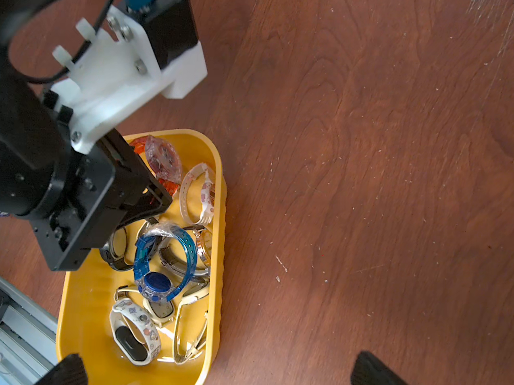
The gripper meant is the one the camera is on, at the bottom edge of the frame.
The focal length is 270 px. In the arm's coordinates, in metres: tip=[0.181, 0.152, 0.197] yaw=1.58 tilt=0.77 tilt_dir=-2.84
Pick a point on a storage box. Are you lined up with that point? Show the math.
Storage box: pixel (97, 321)
Spot straight below the gripper: (273, 323)
Error right in the picture ≈ -0.187 m
Error up in the picture ≈ -0.002 m
Picture right, in the arm's axes = (cos(yaw), sin(yaw)) = (cos(1.58), sin(1.58)) = (-0.009, 1.000)
Picture up, in the arm's axes = (-sin(yaw), cos(yaw)) = (-1.000, -0.009)
Move = error right · picture right + error up · picture up = -0.187 · (-0.009, 1.000) + (-0.002) · (-1.000, -0.009) = (0.004, -0.187) m
Goal = tip + move = (0.181, 0.152) + (0.004, -0.187) = (0.185, -0.035) m
Length of the move = √(0.004² + (-0.187)²) = 0.187 m
Lined up (within 0.02 m)? 0.187 ≥ 0.02, so no
